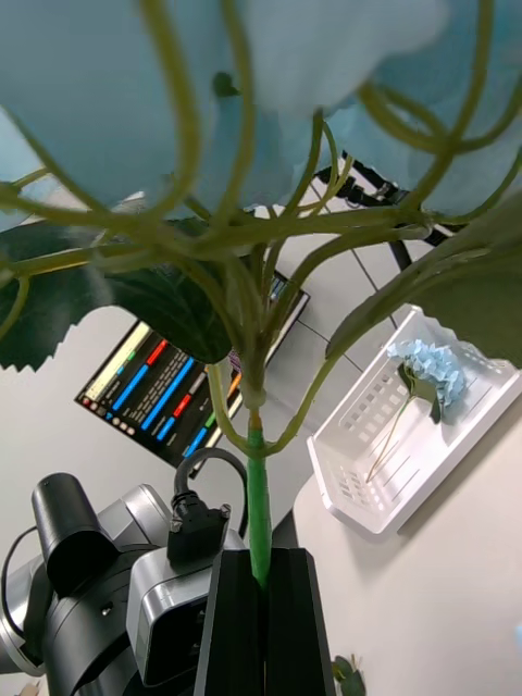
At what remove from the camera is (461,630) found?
0.495 meters

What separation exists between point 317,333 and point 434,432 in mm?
1726

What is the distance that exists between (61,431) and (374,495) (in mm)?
1778

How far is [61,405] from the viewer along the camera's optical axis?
2.089 meters

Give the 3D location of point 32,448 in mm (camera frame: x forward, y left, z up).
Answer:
(2108, 1109, -493)

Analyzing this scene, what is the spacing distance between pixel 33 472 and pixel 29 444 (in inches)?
5.92

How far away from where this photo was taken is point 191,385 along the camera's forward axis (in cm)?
208.2

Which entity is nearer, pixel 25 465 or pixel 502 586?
pixel 502 586

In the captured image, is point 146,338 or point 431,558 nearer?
point 431,558

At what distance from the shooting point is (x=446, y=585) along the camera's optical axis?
1.800ft

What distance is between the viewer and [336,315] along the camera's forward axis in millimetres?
2431

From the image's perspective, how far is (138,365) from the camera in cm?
205.8

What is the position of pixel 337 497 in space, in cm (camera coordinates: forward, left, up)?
(71.5, -13.8, -24.8)

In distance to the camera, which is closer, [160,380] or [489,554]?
[489,554]

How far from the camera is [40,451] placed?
6.932ft

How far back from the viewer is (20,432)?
209.4 centimetres

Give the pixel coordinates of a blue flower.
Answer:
[219, 97]

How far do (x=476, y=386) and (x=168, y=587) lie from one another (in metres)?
0.698
